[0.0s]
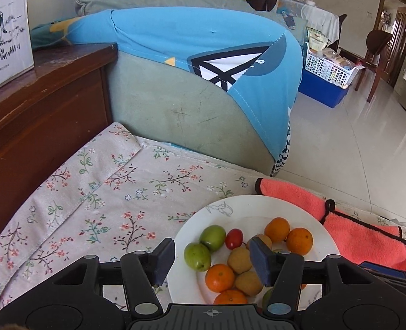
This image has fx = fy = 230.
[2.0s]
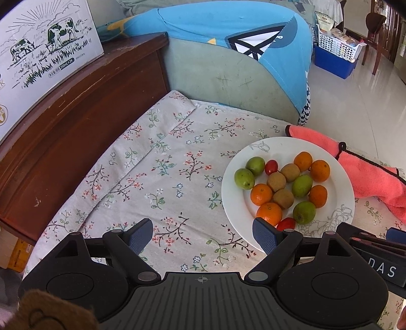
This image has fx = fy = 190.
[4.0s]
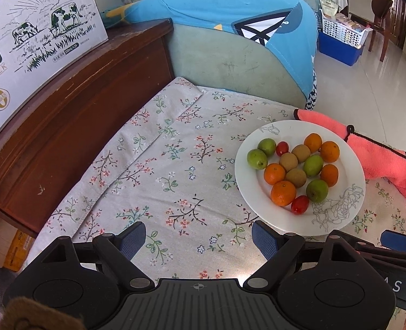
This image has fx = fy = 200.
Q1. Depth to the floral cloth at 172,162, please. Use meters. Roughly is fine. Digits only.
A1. 0.3

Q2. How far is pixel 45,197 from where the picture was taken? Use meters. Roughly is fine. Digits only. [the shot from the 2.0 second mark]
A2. 0.2

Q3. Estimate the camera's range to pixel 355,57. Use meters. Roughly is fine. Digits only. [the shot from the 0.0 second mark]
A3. 1.5

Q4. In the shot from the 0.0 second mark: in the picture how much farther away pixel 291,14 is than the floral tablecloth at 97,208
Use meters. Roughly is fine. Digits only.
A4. 1.4

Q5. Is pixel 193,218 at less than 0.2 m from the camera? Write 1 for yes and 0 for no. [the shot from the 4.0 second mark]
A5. 0

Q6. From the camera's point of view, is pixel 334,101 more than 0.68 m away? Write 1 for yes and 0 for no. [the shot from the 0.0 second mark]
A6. 1

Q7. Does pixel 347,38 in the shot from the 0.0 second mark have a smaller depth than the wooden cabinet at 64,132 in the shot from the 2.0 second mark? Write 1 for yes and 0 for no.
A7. 0

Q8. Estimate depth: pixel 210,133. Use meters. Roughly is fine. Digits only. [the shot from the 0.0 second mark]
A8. 0.4

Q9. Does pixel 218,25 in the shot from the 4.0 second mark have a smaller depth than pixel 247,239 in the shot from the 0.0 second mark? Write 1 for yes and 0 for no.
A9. 0

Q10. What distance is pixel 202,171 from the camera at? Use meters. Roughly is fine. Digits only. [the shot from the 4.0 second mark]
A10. 0.3

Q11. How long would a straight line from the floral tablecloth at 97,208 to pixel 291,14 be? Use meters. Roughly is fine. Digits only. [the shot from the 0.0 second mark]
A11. 2.3

